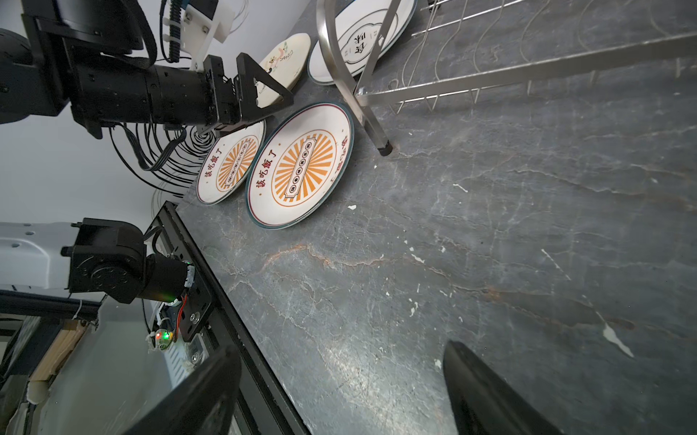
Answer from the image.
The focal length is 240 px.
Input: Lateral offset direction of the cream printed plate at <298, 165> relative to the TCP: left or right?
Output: Left, as far as I can tell.
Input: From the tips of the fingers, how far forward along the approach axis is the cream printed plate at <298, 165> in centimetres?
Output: The cream printed plate at <298, 165>: 30.6 cm.
